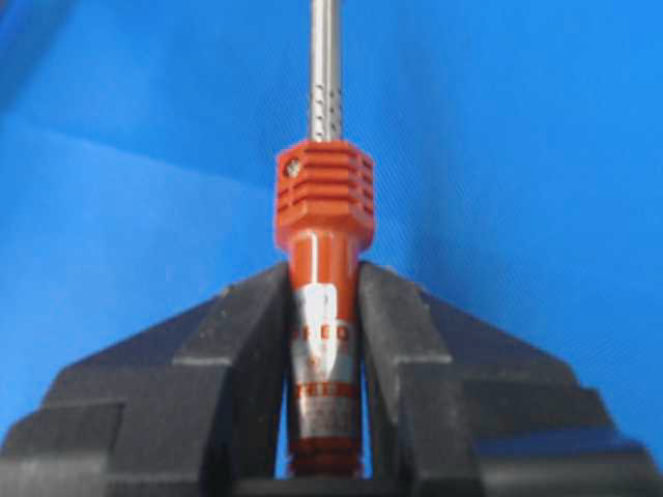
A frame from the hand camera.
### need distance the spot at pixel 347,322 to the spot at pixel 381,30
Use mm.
136 millimetres

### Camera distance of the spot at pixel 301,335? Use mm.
145 millimetres

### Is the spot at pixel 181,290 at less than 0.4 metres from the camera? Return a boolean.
true

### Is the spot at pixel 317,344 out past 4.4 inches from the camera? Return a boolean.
true

